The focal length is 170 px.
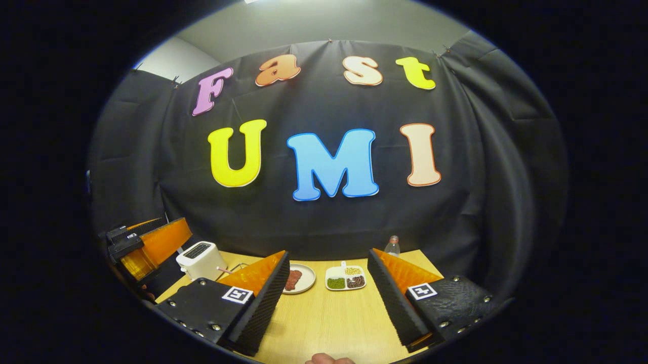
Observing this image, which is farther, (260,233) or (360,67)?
(260,233)

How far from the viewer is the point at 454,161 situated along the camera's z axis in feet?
2.273

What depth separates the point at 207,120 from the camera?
2.458 feet

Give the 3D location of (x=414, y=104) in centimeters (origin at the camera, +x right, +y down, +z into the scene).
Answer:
(46.4, -48.1, 64.4)

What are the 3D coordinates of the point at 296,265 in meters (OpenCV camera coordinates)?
(-0.148, 0.468, 0.742)

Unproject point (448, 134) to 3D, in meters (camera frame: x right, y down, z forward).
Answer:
(0.692, -0.326, 0.665)

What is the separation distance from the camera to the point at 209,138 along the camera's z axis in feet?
2.545

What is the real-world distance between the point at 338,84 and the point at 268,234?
3.226 feet

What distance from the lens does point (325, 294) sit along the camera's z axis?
53.3 cm

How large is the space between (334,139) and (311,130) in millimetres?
120

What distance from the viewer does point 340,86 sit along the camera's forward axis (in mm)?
652

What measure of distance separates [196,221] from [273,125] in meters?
0.877

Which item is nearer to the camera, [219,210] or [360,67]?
[360,67]

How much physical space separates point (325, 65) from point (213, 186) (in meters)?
1.005

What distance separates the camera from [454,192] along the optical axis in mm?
726

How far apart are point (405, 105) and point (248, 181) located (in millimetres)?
934

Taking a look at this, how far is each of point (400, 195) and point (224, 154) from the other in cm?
99.5

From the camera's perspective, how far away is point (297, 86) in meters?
0.665

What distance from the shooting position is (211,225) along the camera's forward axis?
847 millimetres

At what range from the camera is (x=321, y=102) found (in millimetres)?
680
